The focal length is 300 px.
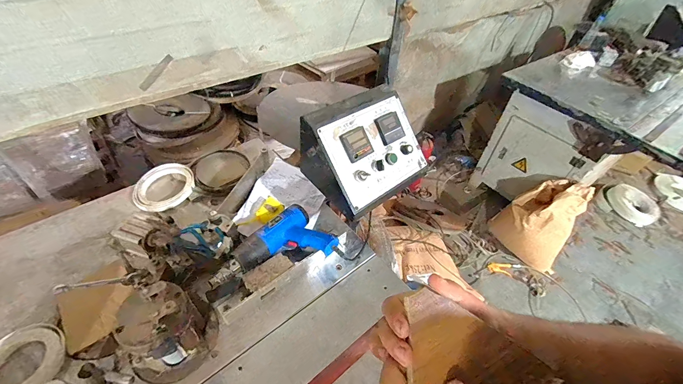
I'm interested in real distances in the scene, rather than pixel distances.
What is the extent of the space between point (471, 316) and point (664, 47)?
2.33 m

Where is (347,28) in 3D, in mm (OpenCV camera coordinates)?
(24, -698, 1282)

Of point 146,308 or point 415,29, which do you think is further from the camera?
point 415,29

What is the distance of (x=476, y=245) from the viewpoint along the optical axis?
1.80 metres

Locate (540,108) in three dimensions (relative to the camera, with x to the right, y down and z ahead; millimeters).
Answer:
(1020, -427, 1538)

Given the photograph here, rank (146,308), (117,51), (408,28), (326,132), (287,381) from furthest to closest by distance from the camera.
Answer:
(408,28), (117,51), (326,132), (287,381), (146,308)

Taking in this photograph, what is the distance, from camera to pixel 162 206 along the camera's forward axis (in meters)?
0.86

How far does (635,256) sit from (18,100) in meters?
2.92

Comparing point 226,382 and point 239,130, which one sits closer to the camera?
point 226,382

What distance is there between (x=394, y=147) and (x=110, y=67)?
86.0cm

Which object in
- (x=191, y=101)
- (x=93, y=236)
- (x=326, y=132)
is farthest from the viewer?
(x=191, y=101)

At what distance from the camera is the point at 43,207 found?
4.248 feet

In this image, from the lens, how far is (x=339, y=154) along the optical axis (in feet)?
2.35

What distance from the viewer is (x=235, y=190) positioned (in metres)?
0.82

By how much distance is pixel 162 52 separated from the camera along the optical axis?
37.10 inches

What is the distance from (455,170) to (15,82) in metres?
2.31

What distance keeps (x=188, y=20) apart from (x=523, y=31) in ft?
7.95

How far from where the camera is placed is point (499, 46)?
214.4 cm

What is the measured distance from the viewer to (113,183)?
71.31 inches

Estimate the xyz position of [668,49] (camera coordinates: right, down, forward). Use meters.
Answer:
(1.795, -0.784, 1.650)

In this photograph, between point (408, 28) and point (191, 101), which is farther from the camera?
point (191, 101)

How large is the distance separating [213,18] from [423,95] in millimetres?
1325

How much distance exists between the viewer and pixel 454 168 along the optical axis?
7.605 ft
